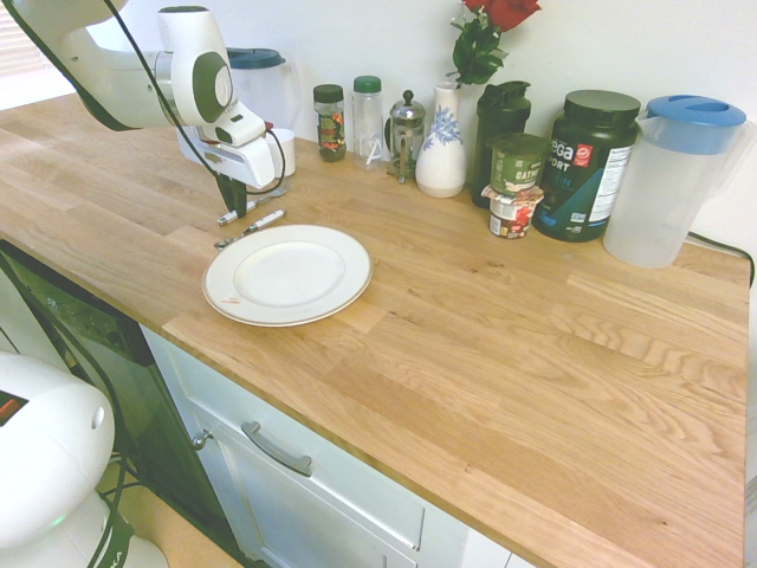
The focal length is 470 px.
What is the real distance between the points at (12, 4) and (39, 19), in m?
0.03
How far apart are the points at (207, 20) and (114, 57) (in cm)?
13.2
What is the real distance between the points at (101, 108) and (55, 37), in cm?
13.0
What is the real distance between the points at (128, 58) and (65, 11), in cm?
18.0
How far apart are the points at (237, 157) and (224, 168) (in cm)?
4.9
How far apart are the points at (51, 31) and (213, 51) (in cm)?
20.9
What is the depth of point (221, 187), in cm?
84.1
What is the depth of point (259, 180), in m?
0.75
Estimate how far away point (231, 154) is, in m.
0.75
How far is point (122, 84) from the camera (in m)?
0.58
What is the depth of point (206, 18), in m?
0.63
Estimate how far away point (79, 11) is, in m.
0.41
